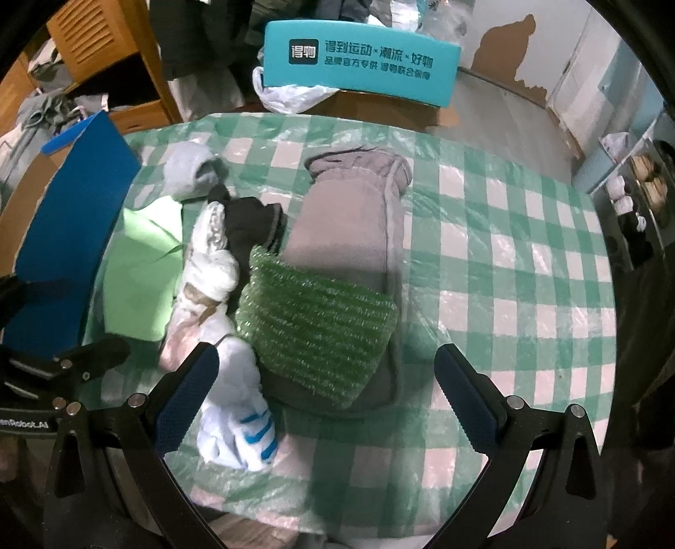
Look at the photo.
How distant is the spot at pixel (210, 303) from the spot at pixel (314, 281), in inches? 3.0 inches
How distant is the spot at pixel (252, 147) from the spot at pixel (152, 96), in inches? 30.6 inches
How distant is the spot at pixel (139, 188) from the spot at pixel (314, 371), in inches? 11.8 inches
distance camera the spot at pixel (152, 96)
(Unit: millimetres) 588 millimetres
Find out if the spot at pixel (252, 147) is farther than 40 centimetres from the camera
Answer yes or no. no
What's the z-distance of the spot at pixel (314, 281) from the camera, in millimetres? 157 millimetres
